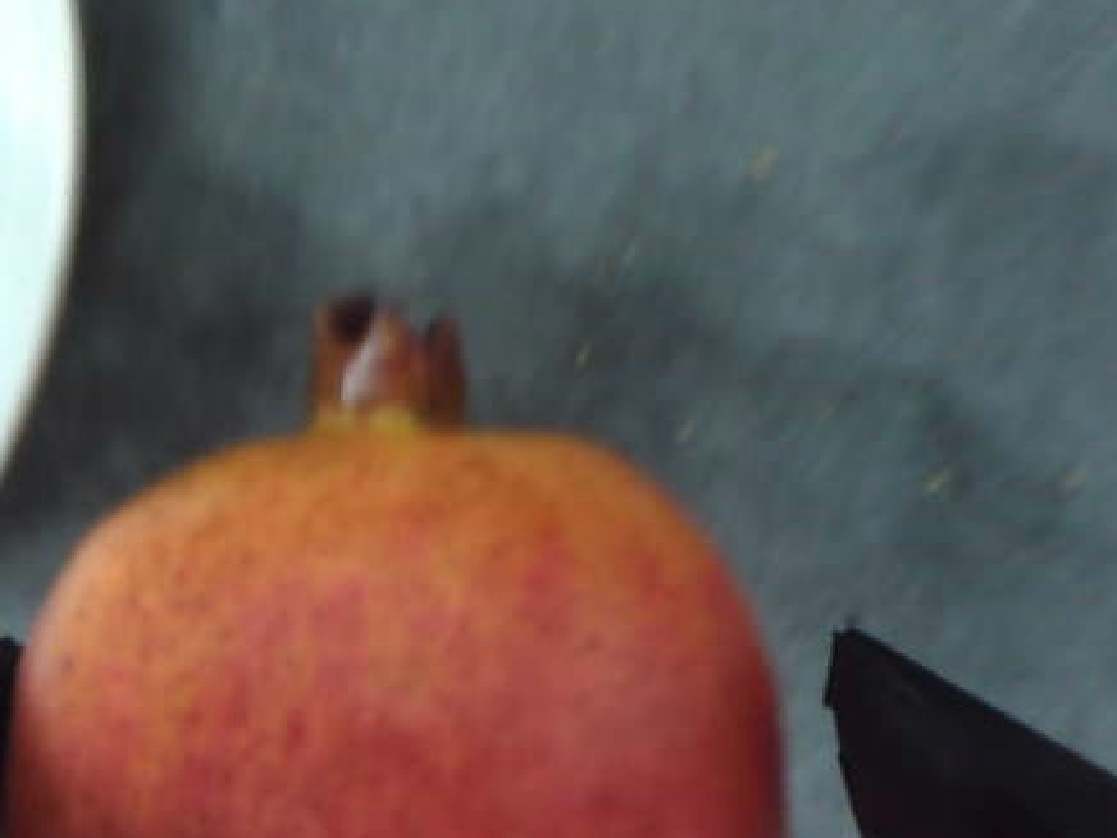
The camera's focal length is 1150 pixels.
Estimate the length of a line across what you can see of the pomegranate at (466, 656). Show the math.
Real size ≈ 6.4 cm
Opposite edges: (24, 656), (764, 656)
Size in pixels = 764 - 24 = 740 px
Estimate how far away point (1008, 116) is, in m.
0.139
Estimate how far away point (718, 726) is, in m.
0.093
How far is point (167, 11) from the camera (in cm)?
15.0
